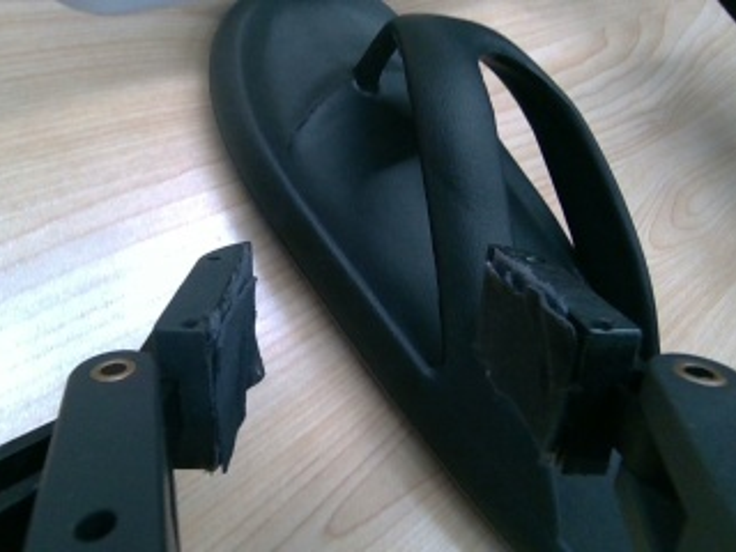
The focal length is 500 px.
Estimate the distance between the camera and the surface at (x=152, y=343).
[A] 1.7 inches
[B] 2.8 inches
[B]
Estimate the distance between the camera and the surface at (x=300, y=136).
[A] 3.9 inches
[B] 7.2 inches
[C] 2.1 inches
[B]
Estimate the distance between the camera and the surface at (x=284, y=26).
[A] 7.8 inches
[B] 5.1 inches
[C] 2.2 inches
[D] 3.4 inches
[A]
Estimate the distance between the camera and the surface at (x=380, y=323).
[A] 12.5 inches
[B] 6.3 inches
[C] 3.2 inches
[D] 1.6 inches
[B]
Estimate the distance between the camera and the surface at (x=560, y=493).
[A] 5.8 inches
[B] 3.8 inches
[A]
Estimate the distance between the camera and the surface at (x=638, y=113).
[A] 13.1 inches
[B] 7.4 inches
[A]
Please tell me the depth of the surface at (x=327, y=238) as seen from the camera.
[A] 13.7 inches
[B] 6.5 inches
[B]
